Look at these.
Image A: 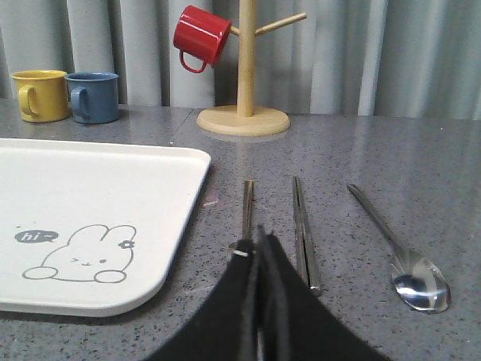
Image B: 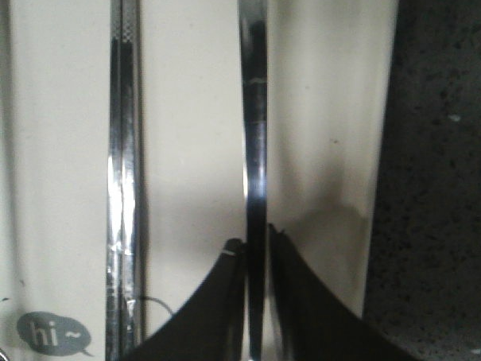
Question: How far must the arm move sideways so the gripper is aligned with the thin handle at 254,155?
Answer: 0.2 cm left.

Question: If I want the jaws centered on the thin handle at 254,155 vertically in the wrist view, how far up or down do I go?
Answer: 3.0 cm up.

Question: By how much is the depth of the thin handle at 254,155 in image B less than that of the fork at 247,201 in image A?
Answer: 25.1 cm.

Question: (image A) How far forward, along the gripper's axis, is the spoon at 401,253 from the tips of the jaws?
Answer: Roughly 16.0 cm.

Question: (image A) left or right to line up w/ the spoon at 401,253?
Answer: Right.

